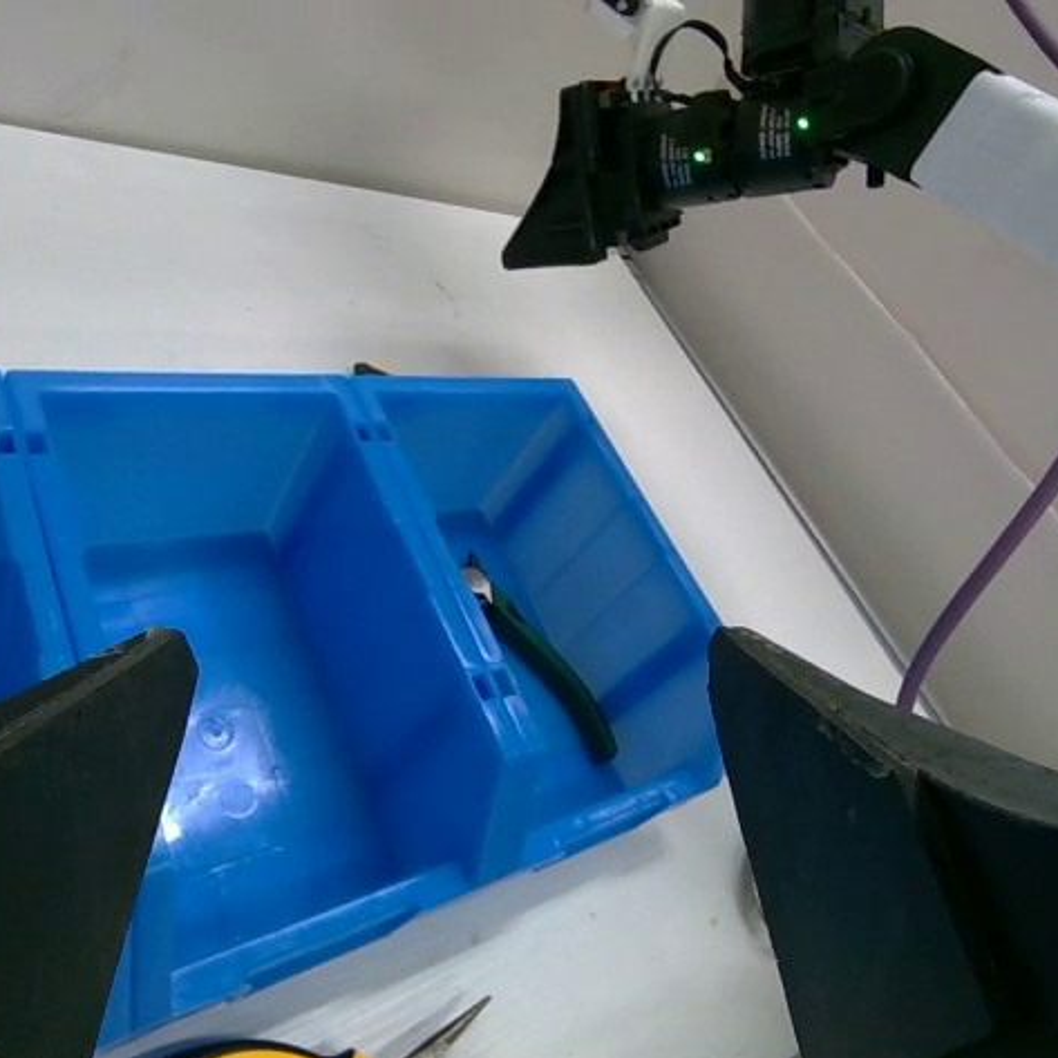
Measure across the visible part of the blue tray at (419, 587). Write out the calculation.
Real size ≈ 25.0 cm
Opposite edges: (232, 1000), (242, 374)
Apparent size = √((242 − 232)² + (1000 − 374)²) = 626 px
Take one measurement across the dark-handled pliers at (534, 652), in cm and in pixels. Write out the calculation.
Real size ≈ 14.0 cm
Opposite edges: (466, 564), (614, 754)
Apparent size = √((614 − 466)² + (754 − 564)²) = 241 px
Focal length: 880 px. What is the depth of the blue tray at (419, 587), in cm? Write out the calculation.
Distance = focal length × real size / apparent size = 880 × 25.0 / 626 = 35.1 cm
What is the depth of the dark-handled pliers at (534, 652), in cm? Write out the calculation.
Distance = focal length × real size / apparent size = 880 × 14.0 / 241 = 51.1 cm
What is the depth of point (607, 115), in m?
0.510
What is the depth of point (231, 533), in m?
0.468
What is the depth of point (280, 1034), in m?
0.347
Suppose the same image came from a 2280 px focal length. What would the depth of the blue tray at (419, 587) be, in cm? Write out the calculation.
Distance = focal length × real size / apparent size = 2280 × 25.0 / 626 = 91.1 cm
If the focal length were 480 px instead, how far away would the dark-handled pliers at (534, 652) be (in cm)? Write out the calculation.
Distance = focal length × real size / apparent size = 480 × 14.0 / 241 = 27.9 cm
